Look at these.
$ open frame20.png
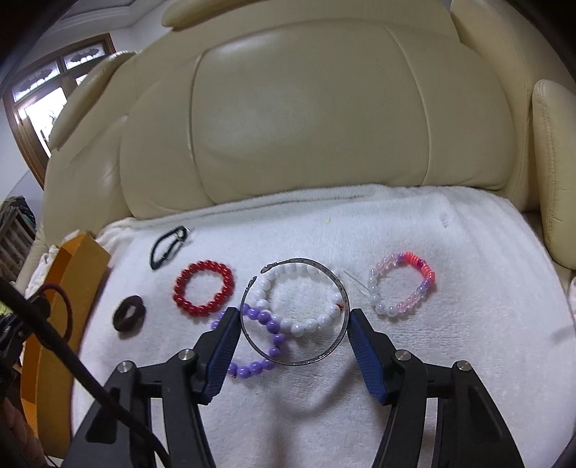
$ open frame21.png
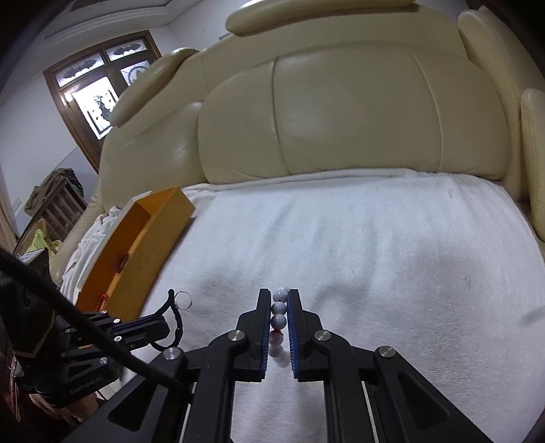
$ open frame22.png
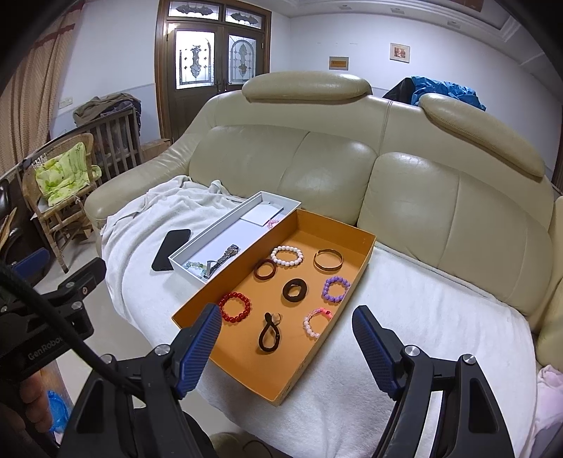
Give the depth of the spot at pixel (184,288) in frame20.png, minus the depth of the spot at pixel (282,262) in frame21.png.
-44 mm

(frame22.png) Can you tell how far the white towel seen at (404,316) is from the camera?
343 mm

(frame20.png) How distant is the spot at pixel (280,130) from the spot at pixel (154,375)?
236 mm

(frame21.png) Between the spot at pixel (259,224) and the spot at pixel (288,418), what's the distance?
243 mm

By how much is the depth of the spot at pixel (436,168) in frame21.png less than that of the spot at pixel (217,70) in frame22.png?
2033 mm

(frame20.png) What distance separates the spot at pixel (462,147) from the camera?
187 mm

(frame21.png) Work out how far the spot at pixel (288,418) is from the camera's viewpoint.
128 mm

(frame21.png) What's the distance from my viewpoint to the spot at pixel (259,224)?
298 mm

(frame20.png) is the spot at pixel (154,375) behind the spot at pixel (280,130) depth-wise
no

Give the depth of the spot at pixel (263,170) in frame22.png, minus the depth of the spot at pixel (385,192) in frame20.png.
432 mm

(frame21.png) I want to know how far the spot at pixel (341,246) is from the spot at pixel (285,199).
131 mm

